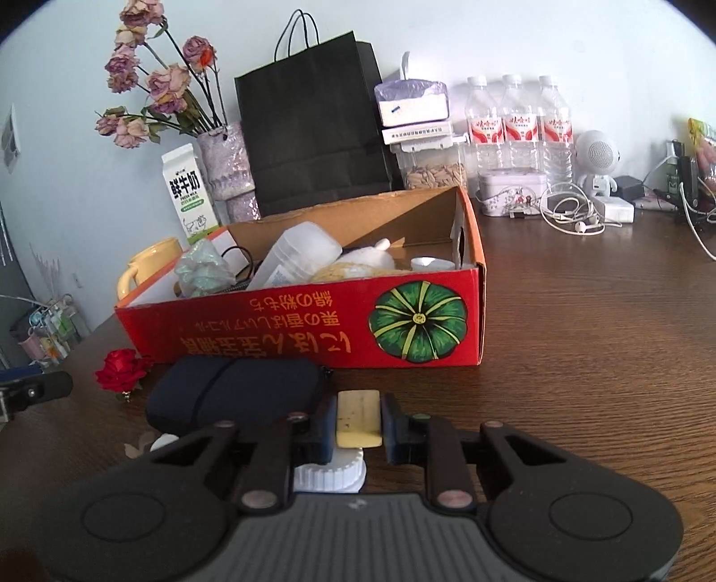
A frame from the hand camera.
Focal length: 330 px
The distance from the spot at 595,144 to the yellow block at pixel 359,419 is fifty-seven centimetres.
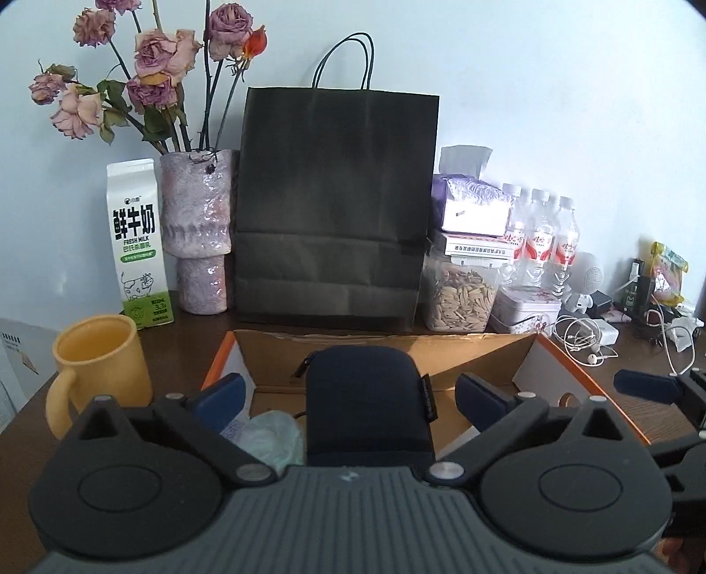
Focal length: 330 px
The distance from the pale green wad at pixel 276,437 to the yellow mug at pixel 97,367 is eighteen centimetres.
